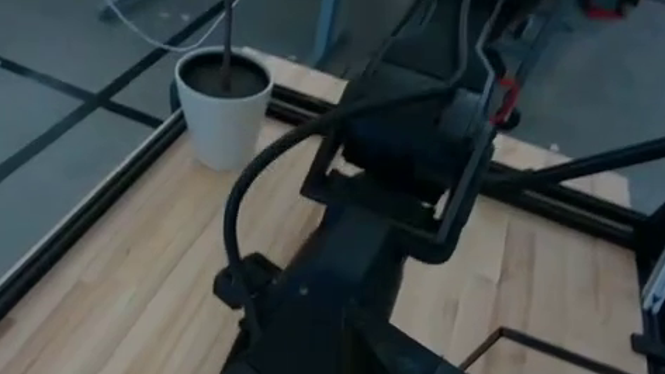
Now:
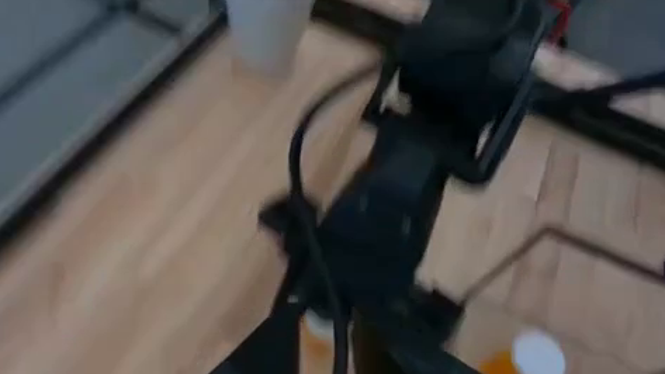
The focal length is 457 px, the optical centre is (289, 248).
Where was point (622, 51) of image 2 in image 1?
[572, 120]
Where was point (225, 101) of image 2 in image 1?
[187, 202]
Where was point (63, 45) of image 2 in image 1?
[42, 140]
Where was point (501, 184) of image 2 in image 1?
[462, 262]
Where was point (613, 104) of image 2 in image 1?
[562, 181]
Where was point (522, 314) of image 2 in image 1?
out of view
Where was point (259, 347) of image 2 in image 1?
on the gripper
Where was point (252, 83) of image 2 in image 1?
[213, 182]
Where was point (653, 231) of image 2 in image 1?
[615, 305]
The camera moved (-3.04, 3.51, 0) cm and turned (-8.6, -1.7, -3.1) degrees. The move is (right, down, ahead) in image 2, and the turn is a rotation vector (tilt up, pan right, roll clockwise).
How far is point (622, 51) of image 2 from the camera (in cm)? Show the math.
Match in image 1: (572, 120)
Lens distortion: small
Corrected for the turn = (572, 120) rotated by (8.6, 1.7, 3.1) degrees = (616, 56)
Shift in x = 616 − 622 = -6 px, too small to triangulate
Depth ≈ 224.5 cm
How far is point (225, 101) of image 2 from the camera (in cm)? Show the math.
Match in image 1: (187, 202)
Lens distortion: small
Corrected for the turn = (187, 202) rotated by (8.6, 1.7, 3.1) degrees = (203, 126)
Shift in y = 126 − 101 = 25 px
Pixels from centre = 126 − 248 = -122 px
Depth = (focal length × move down − pixels from centre × move ahead) ÷ shift = (457 × 3.51 − (-122) × 0) ÷ 25 = (1604.07 − 0) ÷ 25 = 1604.07 ÷ 25 = 64.2 cm
